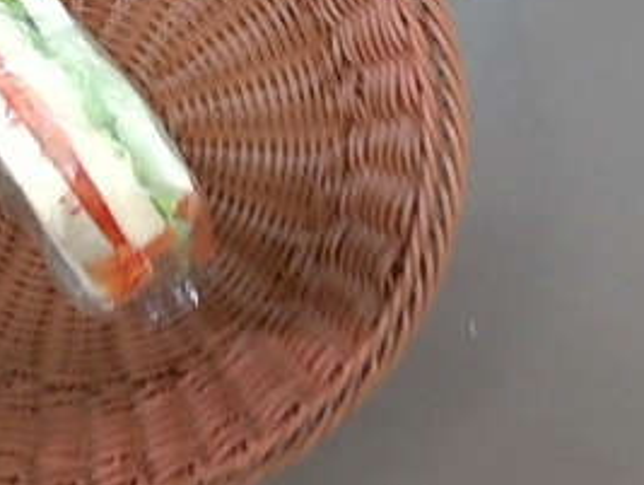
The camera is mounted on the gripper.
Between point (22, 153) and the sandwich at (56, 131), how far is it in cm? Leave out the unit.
1.3
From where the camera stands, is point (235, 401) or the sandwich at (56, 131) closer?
sandwich at (56, 131)
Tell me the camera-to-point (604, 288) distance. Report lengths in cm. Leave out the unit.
43.1
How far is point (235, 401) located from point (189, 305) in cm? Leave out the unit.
4.4
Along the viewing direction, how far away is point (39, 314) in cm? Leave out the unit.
38.4
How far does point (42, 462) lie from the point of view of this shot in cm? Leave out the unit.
37.0
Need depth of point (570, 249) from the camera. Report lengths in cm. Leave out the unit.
42.4
